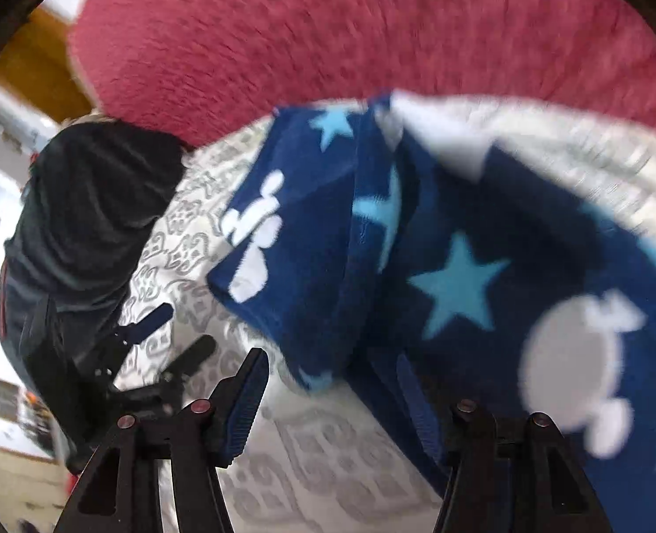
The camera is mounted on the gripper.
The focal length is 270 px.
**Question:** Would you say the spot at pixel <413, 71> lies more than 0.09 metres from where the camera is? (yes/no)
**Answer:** Yes

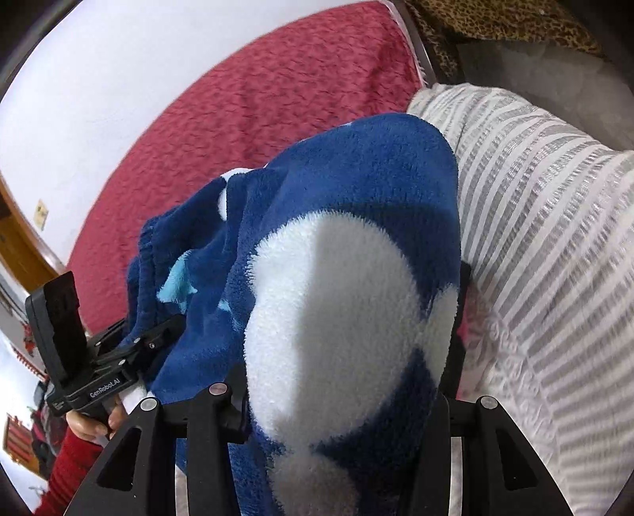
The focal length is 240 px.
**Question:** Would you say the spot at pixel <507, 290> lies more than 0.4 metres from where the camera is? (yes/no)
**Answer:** No

